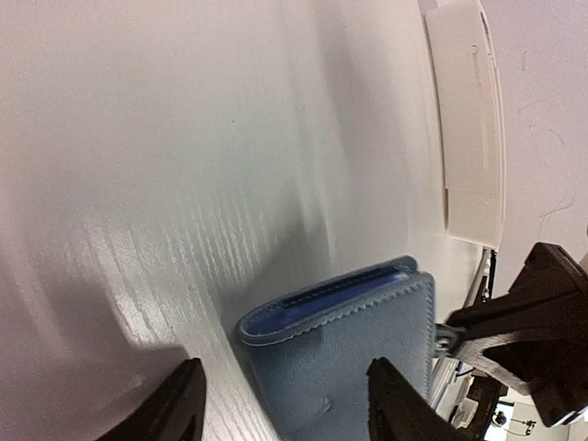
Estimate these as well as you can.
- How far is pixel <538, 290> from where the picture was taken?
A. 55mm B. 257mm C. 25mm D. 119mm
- D
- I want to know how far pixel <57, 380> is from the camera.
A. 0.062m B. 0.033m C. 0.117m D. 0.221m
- A
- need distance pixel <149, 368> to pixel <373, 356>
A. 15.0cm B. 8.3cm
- B
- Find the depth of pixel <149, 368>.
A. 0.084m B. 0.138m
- A
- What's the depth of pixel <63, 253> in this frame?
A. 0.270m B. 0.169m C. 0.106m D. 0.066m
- D
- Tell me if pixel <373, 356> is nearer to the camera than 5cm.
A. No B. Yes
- A
